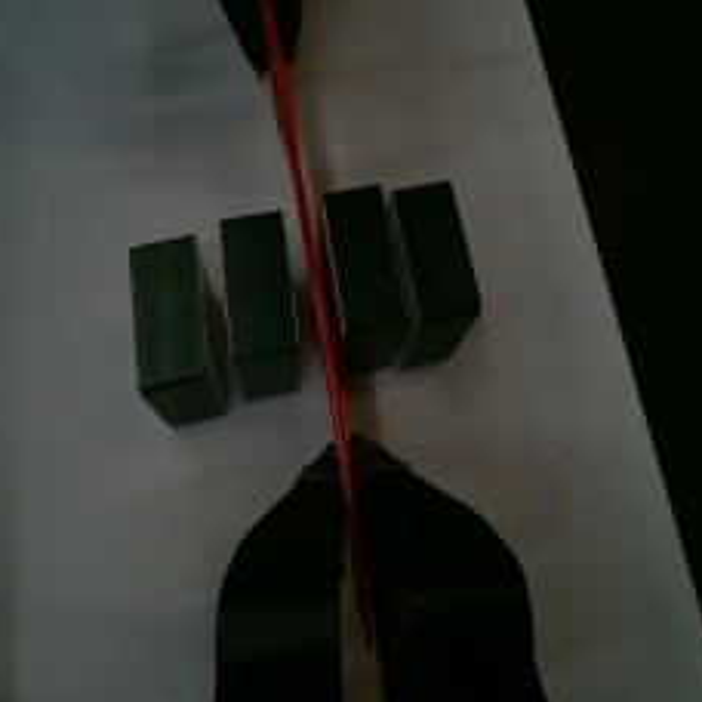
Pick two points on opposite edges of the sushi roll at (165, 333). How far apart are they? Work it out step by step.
Actual span: about 1.6 cm
Edge pixels: (136, 339), (203, 327)
Apparent span = sqrt((203 - 136)^2 + (339 - 327)^2) = 68 px
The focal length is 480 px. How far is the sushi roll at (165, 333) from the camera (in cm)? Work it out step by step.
Distance = focal length * actual span / apparent span = 480 * 1.6 / 68 = 11.3 cm
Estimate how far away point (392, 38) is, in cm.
18.0
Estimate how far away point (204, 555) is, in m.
0.137
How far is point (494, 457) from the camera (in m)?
0.143
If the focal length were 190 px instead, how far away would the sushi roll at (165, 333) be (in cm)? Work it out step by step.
Distance = focal length * actual span / apparent span = 190 * 1.6 / 68 = 4.5 cm
